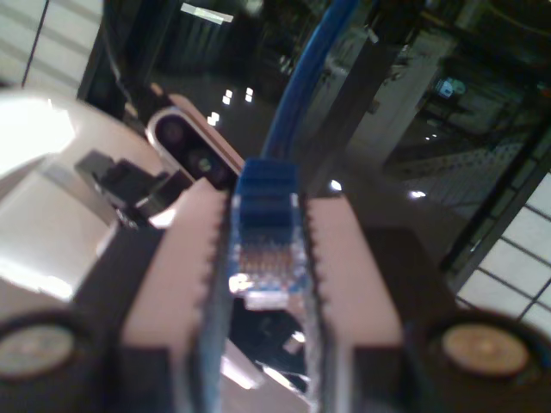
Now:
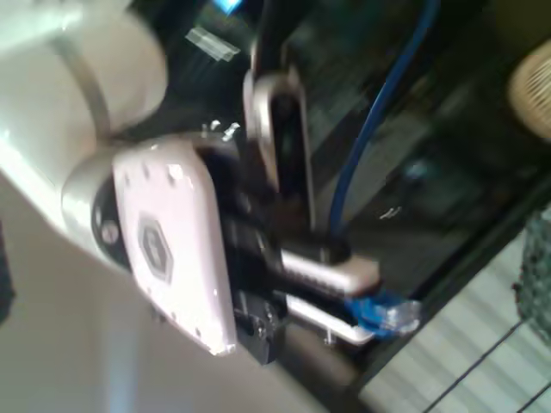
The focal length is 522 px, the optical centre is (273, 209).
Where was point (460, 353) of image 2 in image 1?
[530, 269]
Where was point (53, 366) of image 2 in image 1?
hidden
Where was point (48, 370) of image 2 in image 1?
hidden
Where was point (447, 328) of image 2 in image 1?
[512, 249]
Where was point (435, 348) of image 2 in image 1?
[503, 272]
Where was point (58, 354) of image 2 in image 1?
hidden
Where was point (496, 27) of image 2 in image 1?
out of view
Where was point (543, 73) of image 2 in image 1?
out of view
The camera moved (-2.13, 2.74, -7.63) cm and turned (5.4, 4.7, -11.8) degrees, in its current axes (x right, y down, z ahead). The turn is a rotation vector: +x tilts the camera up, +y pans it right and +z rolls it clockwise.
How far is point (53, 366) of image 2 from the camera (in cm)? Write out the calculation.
Match in image 1: hidden, so can't triangulate
Depth ≈ 112.5 cm
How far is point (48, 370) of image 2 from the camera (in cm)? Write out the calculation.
Match in image 1: hidden, so can't triangulate
Depth ≈ 112.0 cm
